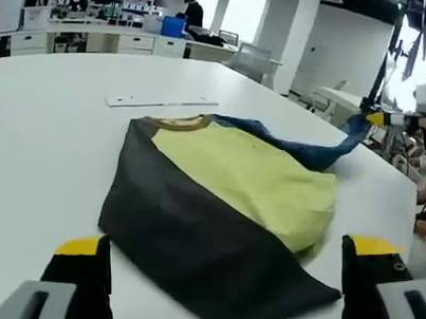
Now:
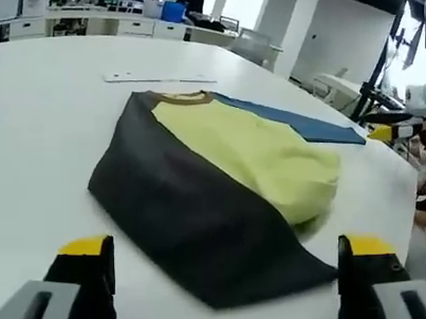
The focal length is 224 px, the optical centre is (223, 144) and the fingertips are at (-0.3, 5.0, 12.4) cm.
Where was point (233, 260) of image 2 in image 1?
[238, 286]
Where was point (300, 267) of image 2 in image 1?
[301, 291]
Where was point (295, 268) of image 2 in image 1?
[297, 292]
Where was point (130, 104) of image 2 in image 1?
[131, 132]
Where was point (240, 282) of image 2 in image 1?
[247, 306]
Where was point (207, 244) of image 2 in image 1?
[213, 272]
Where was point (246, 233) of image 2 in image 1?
[249, 260]
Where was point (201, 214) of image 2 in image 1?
[204, 243]
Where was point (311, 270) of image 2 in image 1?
[312, 294]
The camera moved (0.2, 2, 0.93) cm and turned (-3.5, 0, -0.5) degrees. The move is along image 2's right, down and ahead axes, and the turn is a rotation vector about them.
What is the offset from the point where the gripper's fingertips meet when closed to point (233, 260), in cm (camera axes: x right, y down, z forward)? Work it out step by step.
Match in image 1: (238, 286)
Lens distortion: too large to triangulate
Depth by eye ≈ 16.0 cm
Right of the camera ≈ 0.7 cm
Down from the camera ≈ 9.2 cm
Offset = (right, down, depth) - fingertips = (0.7, 9.2, 16.0) - (-0.3, 5.0, 12.4) = (1.0, 4.2, 3.6) cm
If I closed now, would that point be between the fingertips? no
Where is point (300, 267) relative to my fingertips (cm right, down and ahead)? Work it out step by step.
Match in image 1: (301, 291)
Lens distortion: too large to triangulate
Depth by eye ≈ 16.6 cm
Right of the camera ≈ 6.7 cm
Down from the camera ≈ 10.8 cm
Offset = (right, down, depth) - fingertips = (6.7, 10.8, 16.6) - (-0.3, 5.0, 12.4) = (7.0, 5.8, 4.2) cm
If I closed now, would that point be between the fingertips? no
